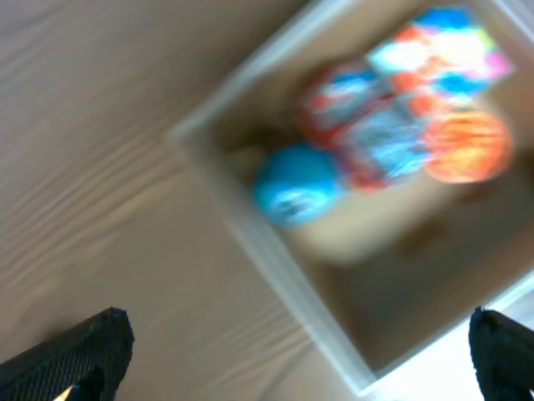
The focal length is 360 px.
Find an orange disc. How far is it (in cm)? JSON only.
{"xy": [467, 138], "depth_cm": 23.8}
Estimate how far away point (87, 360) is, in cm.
7.7
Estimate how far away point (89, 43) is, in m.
0.344
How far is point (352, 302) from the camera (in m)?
0.297
